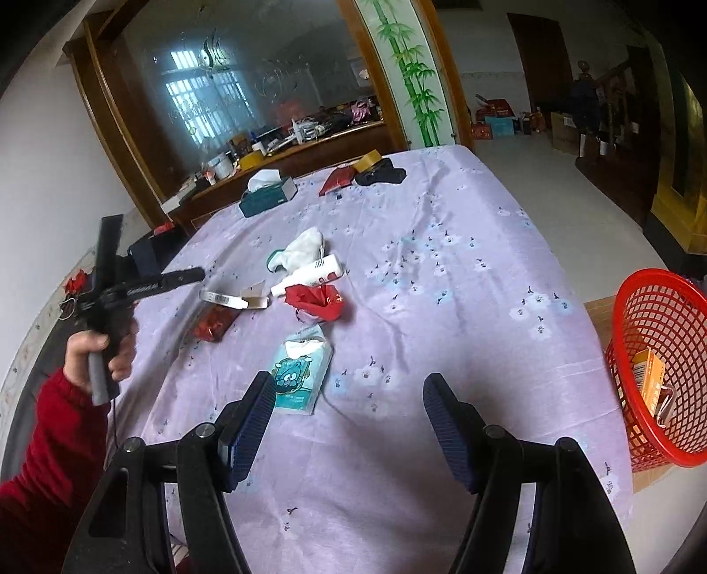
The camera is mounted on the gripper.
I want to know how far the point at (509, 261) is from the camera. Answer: 26.1 centimeters.
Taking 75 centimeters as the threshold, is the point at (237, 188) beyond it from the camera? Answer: yes
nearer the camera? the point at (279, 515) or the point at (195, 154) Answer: I'd say the point at (279, 515).
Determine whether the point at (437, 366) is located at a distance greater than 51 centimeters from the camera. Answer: no
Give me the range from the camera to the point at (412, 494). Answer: Estimated at 14.6 centimeters.
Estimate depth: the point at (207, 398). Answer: 27.2 centimeters.
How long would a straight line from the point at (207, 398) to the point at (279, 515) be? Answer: About 16.9 centimeters.
